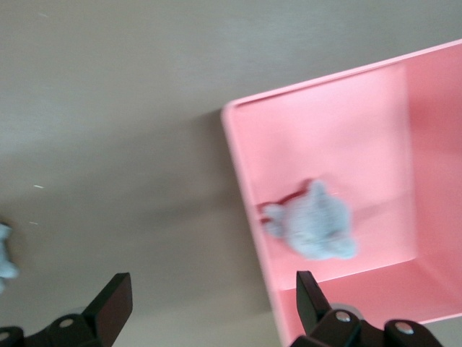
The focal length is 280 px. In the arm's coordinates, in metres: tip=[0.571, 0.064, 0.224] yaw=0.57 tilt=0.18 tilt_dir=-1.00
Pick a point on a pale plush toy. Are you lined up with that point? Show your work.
Pale plush toy: at (313, 222)
Spot straight below the gripper: (222, 170)
Error right in the image ~ 0.112 m
Error up in the image ~ -0.054 m
Image right, in the arm's axes = (cos(yaw), sin(yaw)) = (cos(0.57), sin(0.57)) = (0.842, 0.540)
Image up, in the arm's axes = (-sin(yaw), cos(yaw)) = (-0.540, 0.842)
Move = error right * image right + error up * image up = 0.112 * (0.842, 0.540) + (-0.054) * (-0.540, 0.842) = (0.123, 0.015) m
Goal = tip + move = (0.571, 0.064) + (0.123, 0.015) = (0.694, 0.079) m
Distance to move = sqrt(0.123**2 + 0.015**2) = 0.124 m
Lined up (within 0.02 m)? 0.124 >= 0.02, so no
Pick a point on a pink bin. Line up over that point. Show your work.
Pink bin: at (374, 129)
Spot straight below the gripper: (222, 170)
Error right in the image ~ 0.201 m
Error up in the image ~ 0.052 m
Image right, in the arm's axes = (cos(yaw), sin(yaw)) = (cos(0.57), sin(0.57)) = (0.842, 0.540)
Image up, in the arm's axes = (-sin(yaw), cos(yaw)) = (-0.540, 0.842)
Move = error right * image right + error up * image up = 0.201 * (0.842, 0.540) + 0.052 * (-0.540, 0.842) = (0.141, 0.152) m
Goal = tip + move = (0.571, 0.064) + (0.141, 0.152) = (0.712, 0.216) m
Distance to move = sqrt(0.141**2 + 0.152**2) = 0.207 m
Lined up to begin with (within 0.02 m)? 0.207 >= 0.02, so no
